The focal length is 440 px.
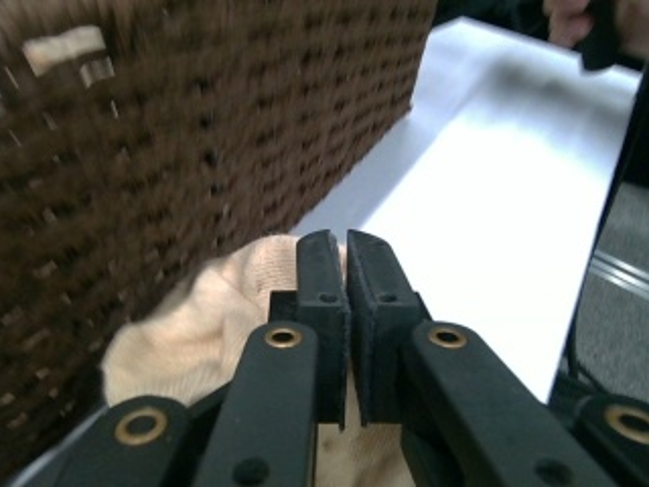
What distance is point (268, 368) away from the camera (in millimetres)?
65

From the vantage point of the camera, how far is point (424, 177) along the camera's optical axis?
0.845 ft

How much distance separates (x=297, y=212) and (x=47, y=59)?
0.457ft

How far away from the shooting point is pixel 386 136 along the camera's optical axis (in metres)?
0.280

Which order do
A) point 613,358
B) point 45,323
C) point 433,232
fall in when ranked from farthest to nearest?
1. point 613,358
2. point 433,232
3. point 45,323

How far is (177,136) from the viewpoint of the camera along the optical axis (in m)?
0.116

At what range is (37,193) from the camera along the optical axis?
8.7cm

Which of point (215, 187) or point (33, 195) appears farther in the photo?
point (215, 187)

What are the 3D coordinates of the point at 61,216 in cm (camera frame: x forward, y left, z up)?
(9.5, 5.9, 0.6)

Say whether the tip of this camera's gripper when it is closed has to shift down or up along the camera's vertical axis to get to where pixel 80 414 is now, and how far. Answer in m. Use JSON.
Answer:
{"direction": "down", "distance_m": 0.046}

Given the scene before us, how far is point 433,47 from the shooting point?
381 mm

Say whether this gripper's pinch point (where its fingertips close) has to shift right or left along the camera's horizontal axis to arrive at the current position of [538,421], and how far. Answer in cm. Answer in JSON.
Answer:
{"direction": "right", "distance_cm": 2.5}

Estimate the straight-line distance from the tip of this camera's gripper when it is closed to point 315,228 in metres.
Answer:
0.107

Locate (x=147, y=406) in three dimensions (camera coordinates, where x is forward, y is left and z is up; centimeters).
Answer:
(5.9, 2.4, -2.2)

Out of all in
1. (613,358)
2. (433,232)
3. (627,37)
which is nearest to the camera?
(433,232)

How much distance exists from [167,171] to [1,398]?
7.1cm

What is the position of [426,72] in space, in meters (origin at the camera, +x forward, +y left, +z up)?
(0.348, -0.079, 0.133)

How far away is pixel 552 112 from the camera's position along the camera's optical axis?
0.330 m

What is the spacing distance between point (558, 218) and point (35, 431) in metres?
0.257

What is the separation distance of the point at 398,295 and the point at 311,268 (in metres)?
0.020

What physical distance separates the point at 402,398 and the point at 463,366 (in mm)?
18

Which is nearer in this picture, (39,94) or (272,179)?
(39,94)

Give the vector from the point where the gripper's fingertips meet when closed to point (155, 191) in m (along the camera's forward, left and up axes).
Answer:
(0.004, 0.048, 0.022)

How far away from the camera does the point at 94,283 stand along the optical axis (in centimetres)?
11.3

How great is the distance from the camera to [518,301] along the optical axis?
20.7 cm

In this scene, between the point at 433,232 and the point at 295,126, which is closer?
the point at 295,126

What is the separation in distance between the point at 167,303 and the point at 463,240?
15.2cm
